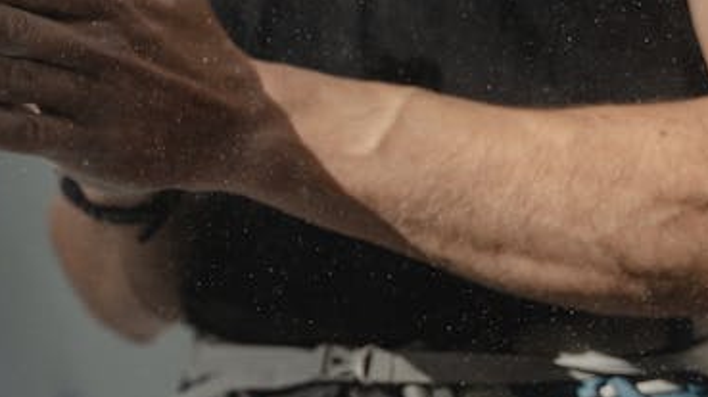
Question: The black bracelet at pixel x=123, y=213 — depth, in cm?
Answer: roughly 126.5 centimetres

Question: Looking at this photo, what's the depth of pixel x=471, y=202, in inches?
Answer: roughly 46.5 inches

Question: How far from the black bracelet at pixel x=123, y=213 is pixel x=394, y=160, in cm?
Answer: roughly 14.5 centimetres

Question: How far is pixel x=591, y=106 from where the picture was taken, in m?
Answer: roughly 1.190 metres

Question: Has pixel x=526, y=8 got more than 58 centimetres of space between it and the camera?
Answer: yes

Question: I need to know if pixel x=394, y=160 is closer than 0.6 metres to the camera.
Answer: no

